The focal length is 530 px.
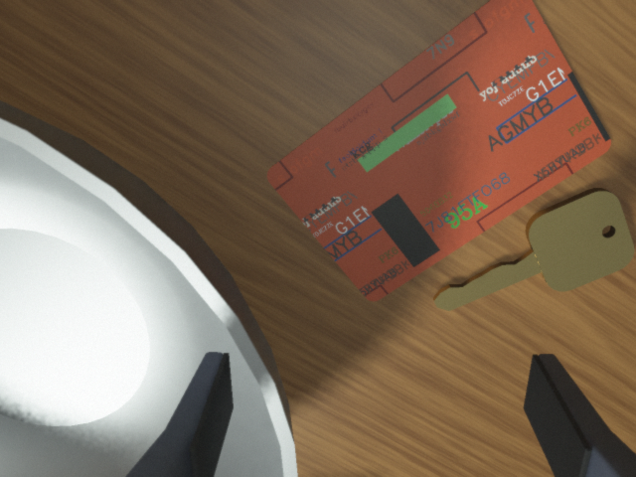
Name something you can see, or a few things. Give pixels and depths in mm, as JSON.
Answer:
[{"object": "card", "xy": [443, 148], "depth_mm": 150}, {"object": "key", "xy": [557, 249], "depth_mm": 157}, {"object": "bowl", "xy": [76, 309], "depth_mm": 174}]

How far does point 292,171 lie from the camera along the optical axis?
156mm

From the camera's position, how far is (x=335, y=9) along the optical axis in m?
0.140

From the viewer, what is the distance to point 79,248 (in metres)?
0.166

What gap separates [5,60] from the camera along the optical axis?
0.494 ft

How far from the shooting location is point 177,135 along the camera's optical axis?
15.5 centimetres

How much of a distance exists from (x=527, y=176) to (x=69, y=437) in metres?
0.177

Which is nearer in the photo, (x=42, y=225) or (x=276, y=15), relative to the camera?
(x=276, y=15)

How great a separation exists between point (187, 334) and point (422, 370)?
79 mm

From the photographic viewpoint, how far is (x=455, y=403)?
184 mm

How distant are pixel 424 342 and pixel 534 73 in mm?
90

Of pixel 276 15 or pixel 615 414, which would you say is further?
pixel 615 414

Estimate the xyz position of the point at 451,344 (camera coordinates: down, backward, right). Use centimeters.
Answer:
(3.5, -17.5, 4.5)

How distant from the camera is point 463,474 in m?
0.196

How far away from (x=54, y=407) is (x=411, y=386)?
123 mm

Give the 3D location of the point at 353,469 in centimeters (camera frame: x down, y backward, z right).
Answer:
(8.6, -19.8, 1.3)

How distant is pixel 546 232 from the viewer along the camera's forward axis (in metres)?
0.155
